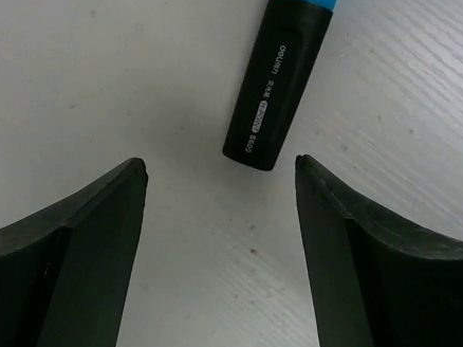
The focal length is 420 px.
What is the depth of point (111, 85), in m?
0.201
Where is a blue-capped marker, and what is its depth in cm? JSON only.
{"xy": [299, 11], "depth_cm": 16.9}
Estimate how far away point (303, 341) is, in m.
0.192
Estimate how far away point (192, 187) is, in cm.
19.7
